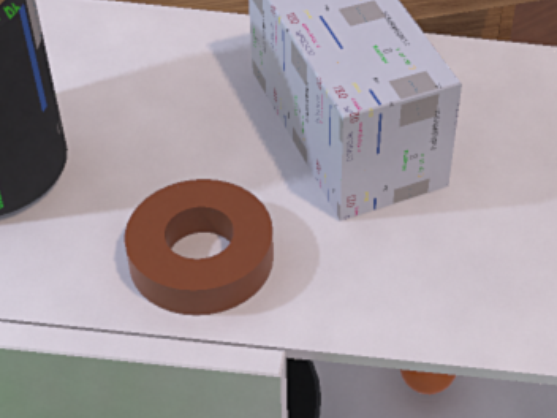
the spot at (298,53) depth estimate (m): 0.55
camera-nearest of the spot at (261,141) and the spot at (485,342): spot at (485,342)
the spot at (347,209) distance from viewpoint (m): 0.57
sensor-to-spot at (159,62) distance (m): 0.65
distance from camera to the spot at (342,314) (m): 0.53
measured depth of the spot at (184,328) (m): 0.53
